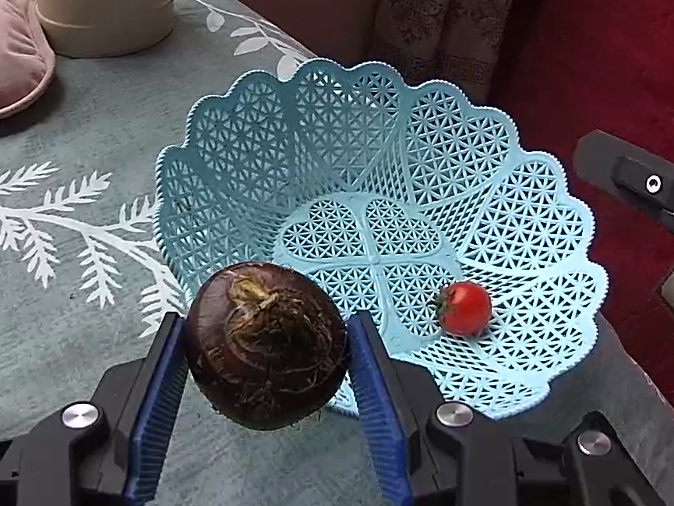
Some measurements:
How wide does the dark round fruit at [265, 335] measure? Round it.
4 cm
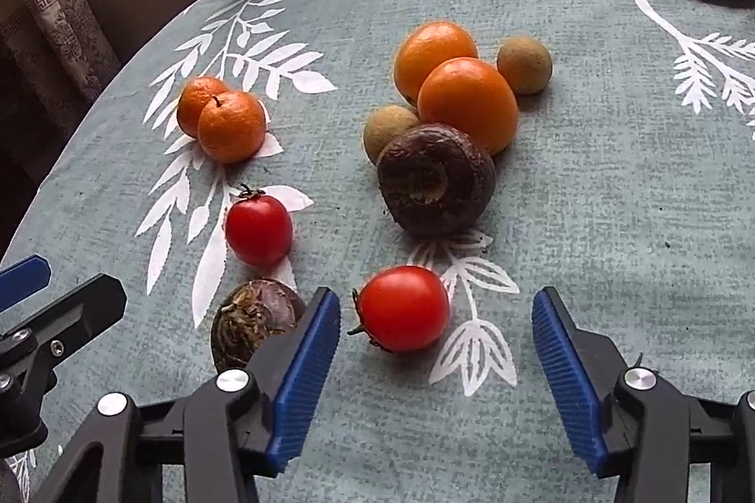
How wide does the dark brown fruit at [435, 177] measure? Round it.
4 cm
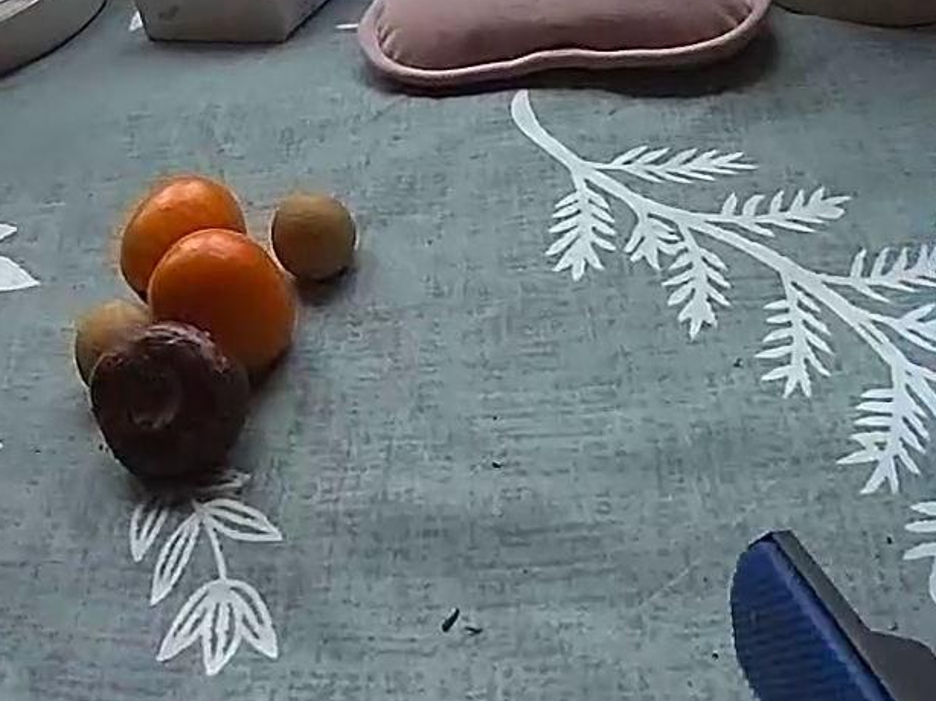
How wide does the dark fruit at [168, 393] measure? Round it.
4 cm
